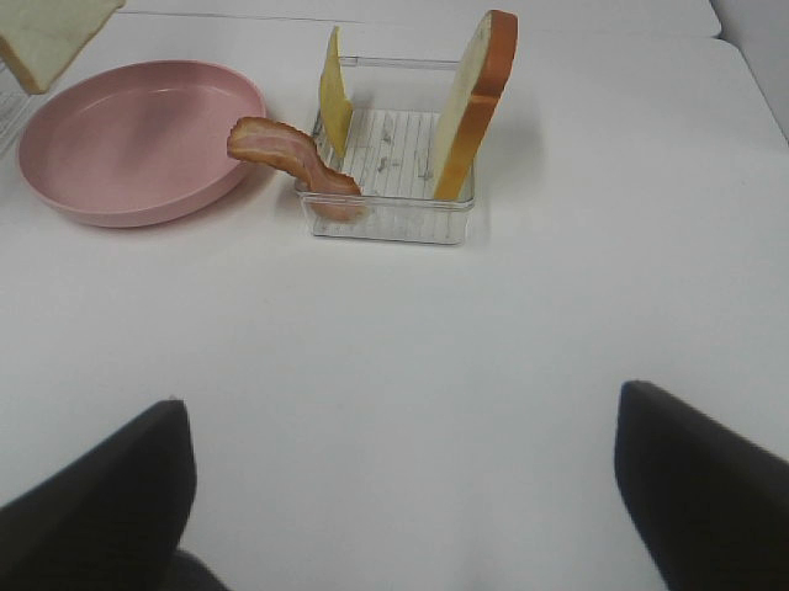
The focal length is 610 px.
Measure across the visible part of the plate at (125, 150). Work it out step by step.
Physical size ~ 19.5 cm
Edges: (23, 174), (264, 114)
Size in the image = sqrt((264 - 23)**2 + (174 - 114)**2) = 248 px
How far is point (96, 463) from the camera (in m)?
0.092
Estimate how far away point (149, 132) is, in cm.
55.4
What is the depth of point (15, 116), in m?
0.588
